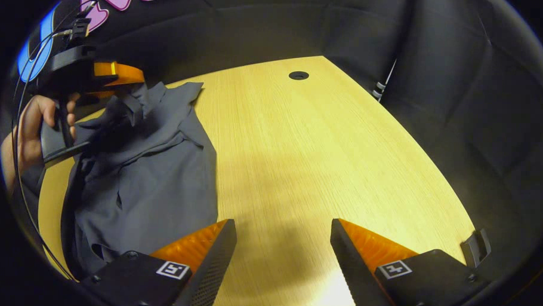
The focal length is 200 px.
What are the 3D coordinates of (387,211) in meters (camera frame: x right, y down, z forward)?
(0.157, 0.095, 0.218)

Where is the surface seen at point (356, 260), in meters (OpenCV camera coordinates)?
(0.046, 0.069, 0.084)

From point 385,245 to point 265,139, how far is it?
273 mm

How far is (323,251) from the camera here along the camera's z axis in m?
0.200

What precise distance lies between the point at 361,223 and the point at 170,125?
0.388 m

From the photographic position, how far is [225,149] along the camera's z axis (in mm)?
328

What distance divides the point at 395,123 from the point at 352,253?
33.8cm

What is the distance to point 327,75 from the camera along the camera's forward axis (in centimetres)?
47.7

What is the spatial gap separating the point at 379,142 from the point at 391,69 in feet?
1.522

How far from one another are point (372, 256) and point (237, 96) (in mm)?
442

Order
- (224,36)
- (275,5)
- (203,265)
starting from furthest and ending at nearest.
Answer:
(224,36) → (275,5) → (203,265)

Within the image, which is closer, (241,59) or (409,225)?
(409,225)

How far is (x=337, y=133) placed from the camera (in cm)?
32.5

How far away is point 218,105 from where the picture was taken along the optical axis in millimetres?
420

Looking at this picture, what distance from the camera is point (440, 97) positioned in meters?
0.393

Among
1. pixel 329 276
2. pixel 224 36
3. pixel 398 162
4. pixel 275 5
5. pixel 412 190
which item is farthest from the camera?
pixel 224 36

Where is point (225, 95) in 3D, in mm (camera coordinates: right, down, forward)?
(-116, -160, 446)

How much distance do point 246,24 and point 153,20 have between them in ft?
0.830

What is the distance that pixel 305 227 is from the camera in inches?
8.86

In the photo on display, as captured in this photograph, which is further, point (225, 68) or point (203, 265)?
point (225, 68)

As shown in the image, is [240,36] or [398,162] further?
[240,36]

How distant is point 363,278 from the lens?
0.070 metres

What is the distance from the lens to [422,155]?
0.266 meters
